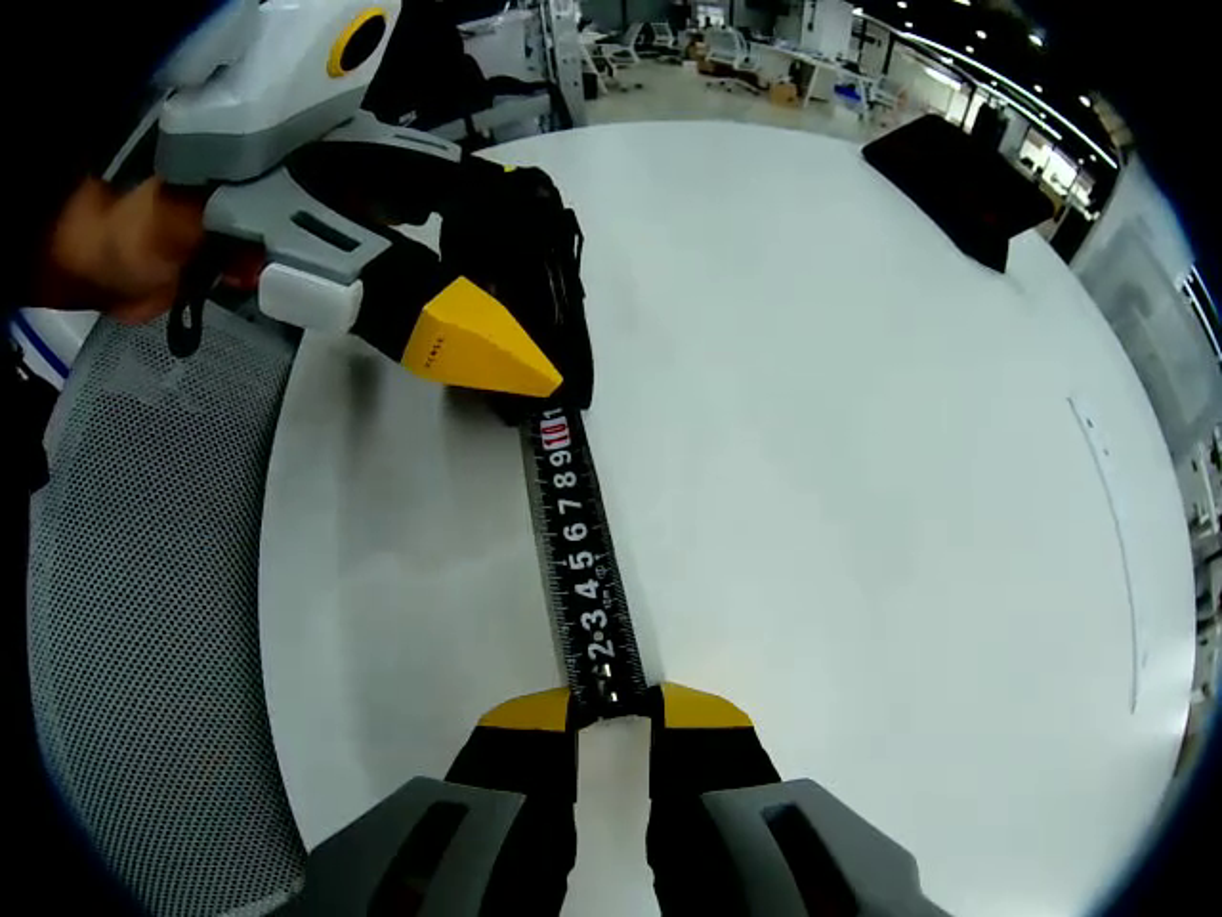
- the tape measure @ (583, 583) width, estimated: 2.3 cm.
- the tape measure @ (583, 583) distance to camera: 12.0 cm.
